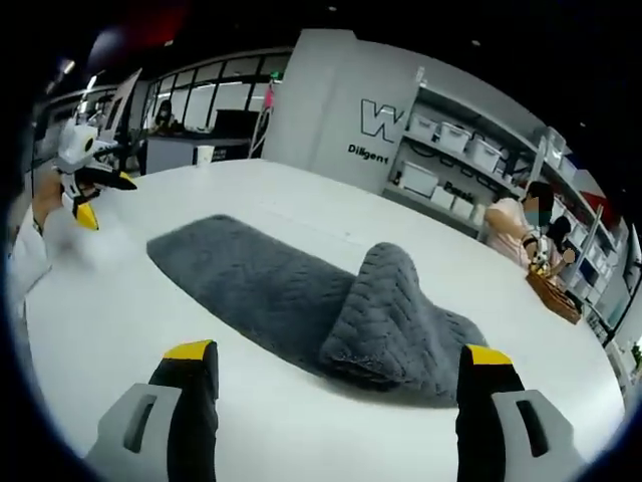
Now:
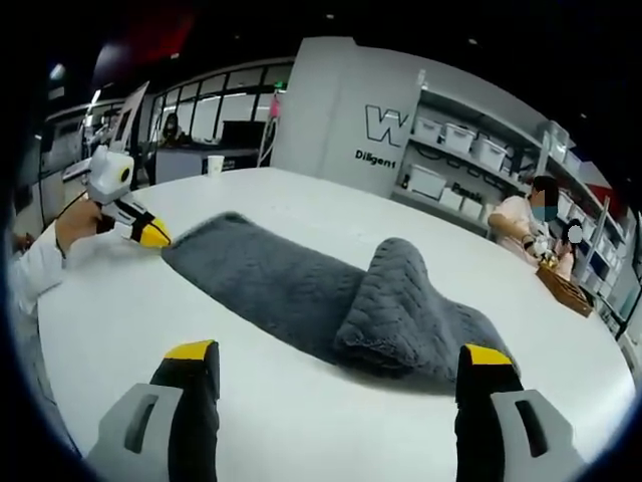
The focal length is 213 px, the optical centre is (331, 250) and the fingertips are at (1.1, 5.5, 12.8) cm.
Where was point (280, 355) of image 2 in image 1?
[265, 364]
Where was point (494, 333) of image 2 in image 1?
[482, 341]
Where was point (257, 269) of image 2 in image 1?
[241, 272]
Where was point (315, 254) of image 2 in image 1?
[302, 255]
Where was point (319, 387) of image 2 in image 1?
[304, 400]
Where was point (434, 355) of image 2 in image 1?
[422, 371]
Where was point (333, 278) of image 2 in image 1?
[320, 282]
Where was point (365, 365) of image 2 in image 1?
[352, 377]
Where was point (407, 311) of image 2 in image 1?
[396, 324]
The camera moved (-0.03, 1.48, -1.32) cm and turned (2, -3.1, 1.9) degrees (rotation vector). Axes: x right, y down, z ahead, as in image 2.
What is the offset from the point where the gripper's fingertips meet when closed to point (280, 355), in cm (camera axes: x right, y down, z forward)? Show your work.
Same point in image 1: (265, 364)
Lens distortion: too large to triangulate
Depth by eye ~ 18.0 cm
Right of the camera ~ -4.9 cm
Down from the camera ~ 10.0 cm
From the fingertips = (right, down, depth) - fingertips = (-4.9, 10.0, 18.0) - (1.1, 5.5, 12.8) = (-6.0, 4.5, 5.2) cm
Between the fingers? no
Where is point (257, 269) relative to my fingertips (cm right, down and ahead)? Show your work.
Same point in image 1: (241, 272)
Lens distortion: small
With the camera's turn undone = (241, 272) rotated by (-2, 3.1, -1.9) degrees = (255, 282)
Parallax in y = 282 - 269 = 13 px
Pixels from centre = 282 - 250 = 32 px
Depth = (focal length * move down - pixels from centre * move ahead) / parallax = (213 * 1.48 - 32 * (-1.32)) / 13 = (315.24 - (-42.24)) / 13 = 357.48 / 13 = 27.5 cm
Right of the camera ~ -10.1 cm
Down from the camera ~ 2.6 cm
From the fingertips = (right, down, depth) - fingertips = (-10.1, 2.6, 27.5) - (1.1, 5.5, 12.8) = (-11.2, -2.9, 14.7) cm
Between the fingers? no
